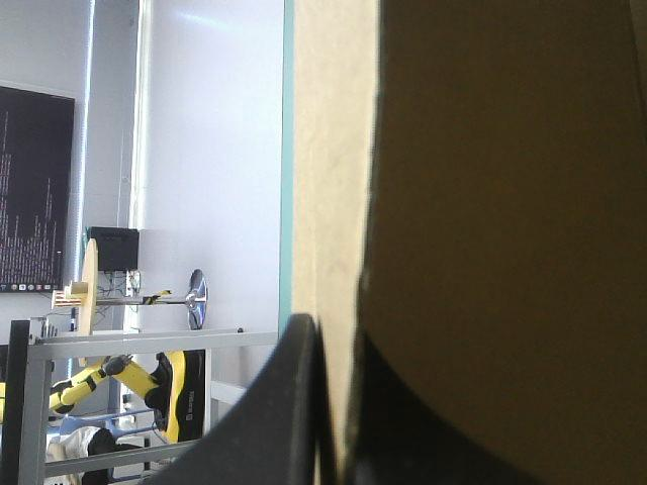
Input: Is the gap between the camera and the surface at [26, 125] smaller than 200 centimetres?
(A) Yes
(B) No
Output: B
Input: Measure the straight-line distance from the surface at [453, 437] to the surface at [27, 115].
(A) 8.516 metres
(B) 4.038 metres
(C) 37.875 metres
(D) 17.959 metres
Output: B
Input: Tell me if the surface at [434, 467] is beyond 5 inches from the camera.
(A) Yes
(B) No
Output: B
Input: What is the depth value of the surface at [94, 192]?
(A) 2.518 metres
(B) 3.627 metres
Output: B
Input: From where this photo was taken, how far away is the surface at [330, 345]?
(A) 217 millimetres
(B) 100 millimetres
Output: B
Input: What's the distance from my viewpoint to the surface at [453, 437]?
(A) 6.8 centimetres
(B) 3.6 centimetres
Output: A
